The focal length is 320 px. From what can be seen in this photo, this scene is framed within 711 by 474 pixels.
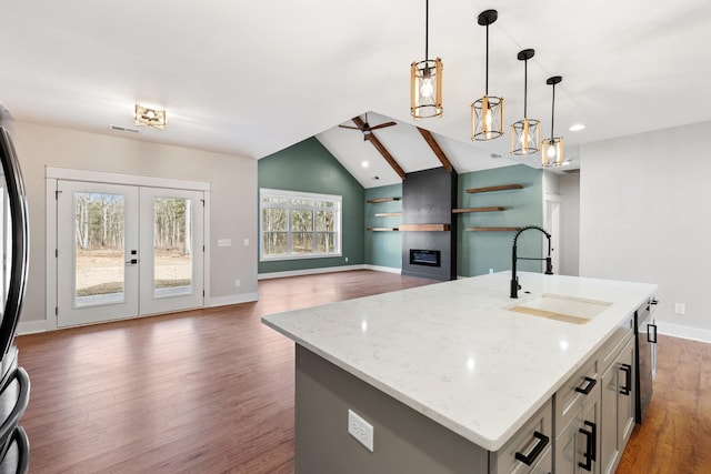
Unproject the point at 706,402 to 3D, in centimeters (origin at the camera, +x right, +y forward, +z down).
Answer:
(277, 253, 131)

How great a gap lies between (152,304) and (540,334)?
526cm

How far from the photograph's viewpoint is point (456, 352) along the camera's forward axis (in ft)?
3.79

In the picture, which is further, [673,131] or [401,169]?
[401,169]

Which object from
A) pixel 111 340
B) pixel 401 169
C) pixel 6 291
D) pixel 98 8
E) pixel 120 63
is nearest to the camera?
pixel 6 291

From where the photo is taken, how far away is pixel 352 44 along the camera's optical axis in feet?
7.61

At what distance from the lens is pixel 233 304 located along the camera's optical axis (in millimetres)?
5602

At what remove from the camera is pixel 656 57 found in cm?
244

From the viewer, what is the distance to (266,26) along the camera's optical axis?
2.14m

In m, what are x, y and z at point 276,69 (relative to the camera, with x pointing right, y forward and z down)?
(-0.67, 2.70, -1.41)

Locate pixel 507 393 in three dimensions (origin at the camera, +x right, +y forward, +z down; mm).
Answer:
(414, 875, 428)

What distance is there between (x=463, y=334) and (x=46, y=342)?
4745 millimetres

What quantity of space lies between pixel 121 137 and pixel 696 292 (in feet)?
25.5

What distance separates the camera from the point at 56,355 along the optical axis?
131 inches

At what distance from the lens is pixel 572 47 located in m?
2.32

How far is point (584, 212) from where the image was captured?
471 cm

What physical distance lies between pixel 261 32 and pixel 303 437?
2467 mm

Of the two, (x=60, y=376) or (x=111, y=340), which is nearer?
(x=60, y=376)

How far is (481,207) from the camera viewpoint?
779 cm

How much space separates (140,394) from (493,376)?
2.79 metres

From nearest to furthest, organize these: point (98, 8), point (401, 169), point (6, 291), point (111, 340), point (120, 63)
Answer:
point (6, 291), point (98, 8), point (120, 63), point (111, 340), point (401, 169)

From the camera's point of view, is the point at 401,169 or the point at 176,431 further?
the point at 401,169

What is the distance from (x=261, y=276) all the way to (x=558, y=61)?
7502 mm
